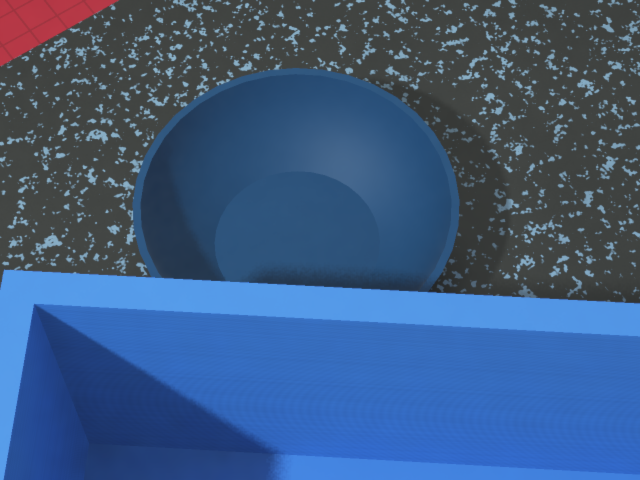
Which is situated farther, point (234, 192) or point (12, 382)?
point (234, 192)

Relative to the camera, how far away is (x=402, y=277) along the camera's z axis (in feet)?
1.822

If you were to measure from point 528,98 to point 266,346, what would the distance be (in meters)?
0.216

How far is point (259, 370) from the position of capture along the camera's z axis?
46.6 centimetres

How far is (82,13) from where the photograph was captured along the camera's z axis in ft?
4.745

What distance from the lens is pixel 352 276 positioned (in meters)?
0.566

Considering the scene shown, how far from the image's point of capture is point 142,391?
0.487m

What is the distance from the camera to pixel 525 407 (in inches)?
18.87

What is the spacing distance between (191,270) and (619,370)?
0.183 m

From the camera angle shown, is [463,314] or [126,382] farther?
[126,382]

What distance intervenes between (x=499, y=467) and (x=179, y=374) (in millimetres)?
132

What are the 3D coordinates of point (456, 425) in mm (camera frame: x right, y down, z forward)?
(47, 64, 497)

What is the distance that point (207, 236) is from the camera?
0.573 metres

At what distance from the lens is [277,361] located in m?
0.459

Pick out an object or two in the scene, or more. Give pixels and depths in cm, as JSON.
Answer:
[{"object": "bowl", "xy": [297, 187], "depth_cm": 58.6}]

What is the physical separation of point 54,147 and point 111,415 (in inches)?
5.57

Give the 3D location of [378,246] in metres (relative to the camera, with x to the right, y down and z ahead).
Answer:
(0.023, 0.003, 0.573)

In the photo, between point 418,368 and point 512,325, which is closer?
point 512,325
